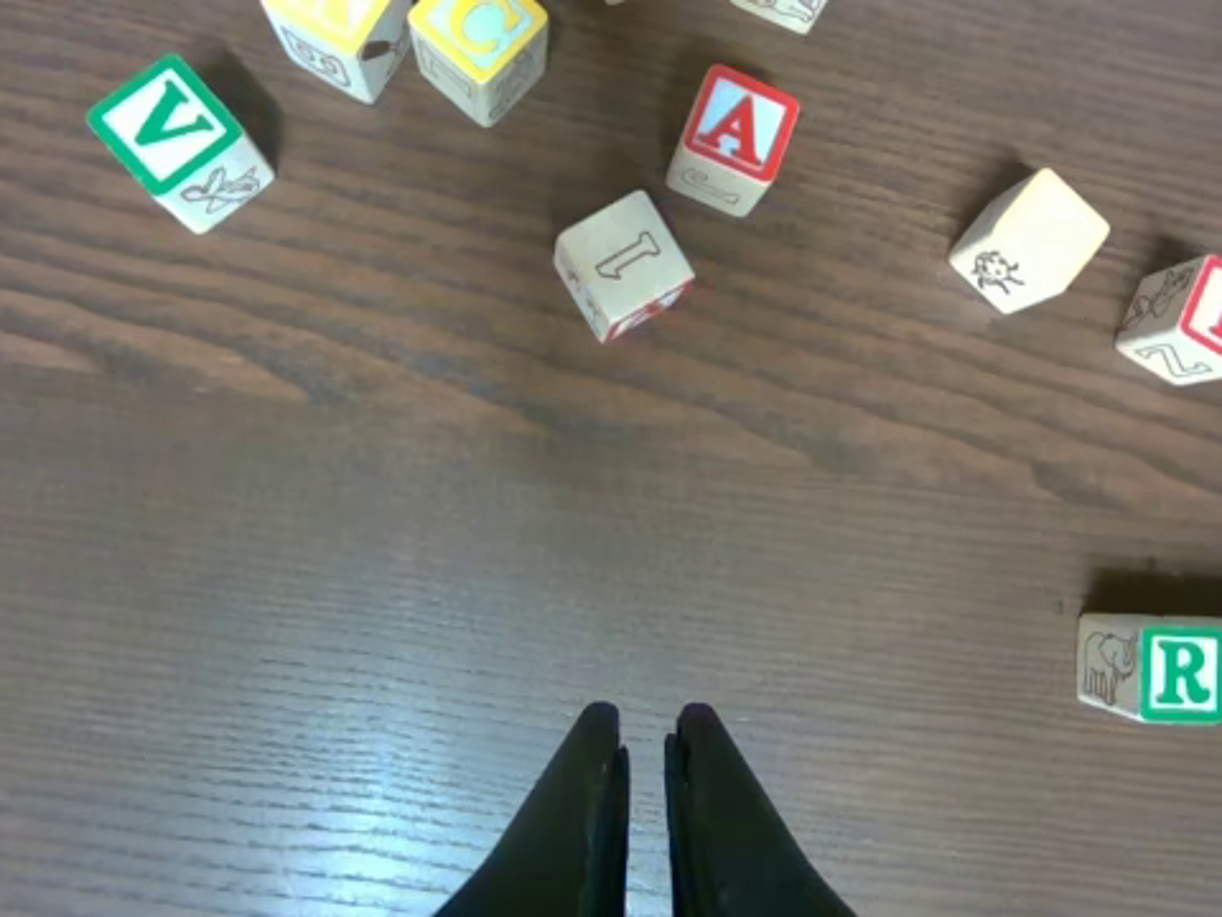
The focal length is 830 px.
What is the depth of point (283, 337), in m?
0.251
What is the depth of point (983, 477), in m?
0.281
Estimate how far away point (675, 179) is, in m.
0.264
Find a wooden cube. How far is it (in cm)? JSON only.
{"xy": [1197, 327], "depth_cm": 26.1}
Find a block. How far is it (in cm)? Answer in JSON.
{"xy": [166, 128], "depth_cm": 22.0}
